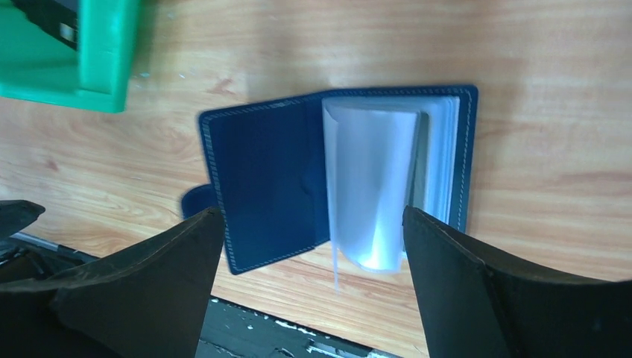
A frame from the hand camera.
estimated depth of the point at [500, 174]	173 mm
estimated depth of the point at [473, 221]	188 mm
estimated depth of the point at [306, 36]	188 mm
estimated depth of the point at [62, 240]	408 mm
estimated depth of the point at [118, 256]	89 mm
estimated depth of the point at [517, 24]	147 mm
